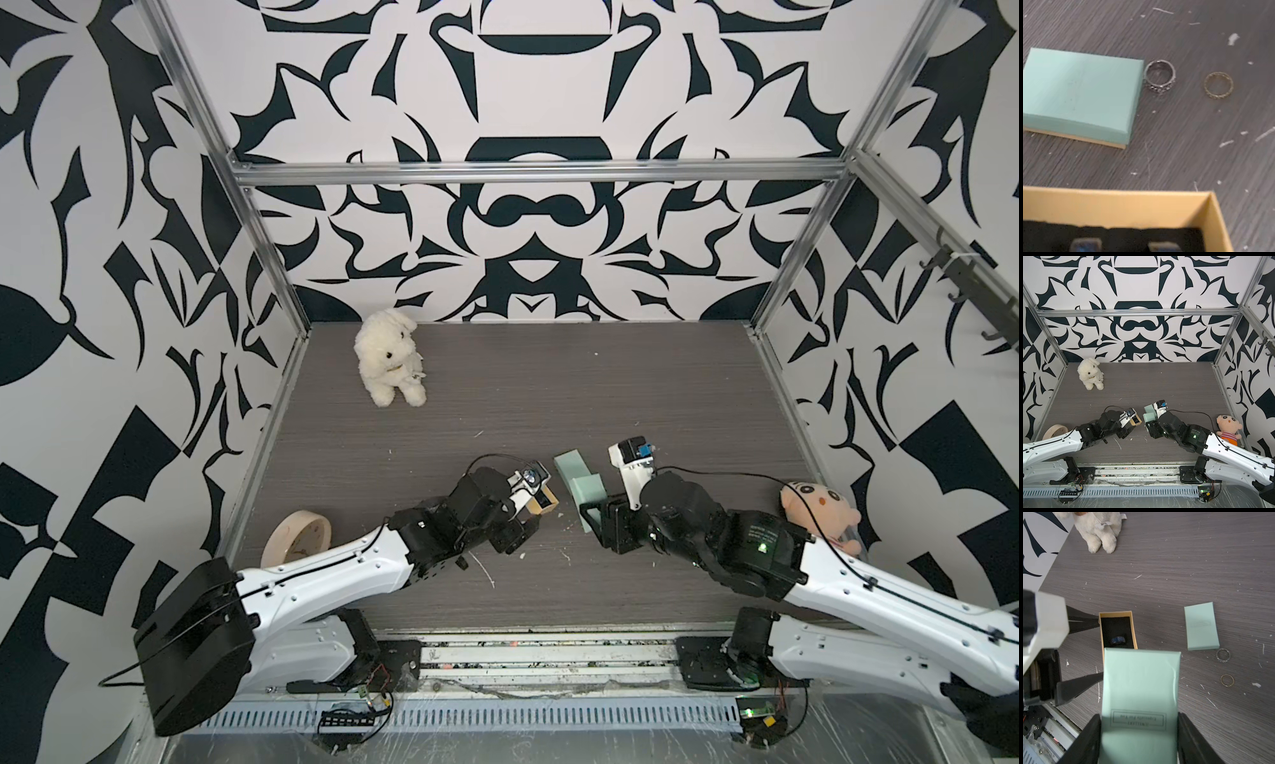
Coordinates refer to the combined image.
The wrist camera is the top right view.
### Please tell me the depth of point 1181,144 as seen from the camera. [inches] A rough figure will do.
Looks like 9 in.

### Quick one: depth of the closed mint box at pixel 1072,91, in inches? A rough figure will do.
About 9 in from the camera.

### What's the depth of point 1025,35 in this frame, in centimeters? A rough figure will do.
Point 1025,35 sits about 28 cm away.

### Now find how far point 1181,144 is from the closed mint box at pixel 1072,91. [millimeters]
~78 mm

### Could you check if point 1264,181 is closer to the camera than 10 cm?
Nope.

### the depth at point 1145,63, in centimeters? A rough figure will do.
The camera is 27 cm from point 1145,63.

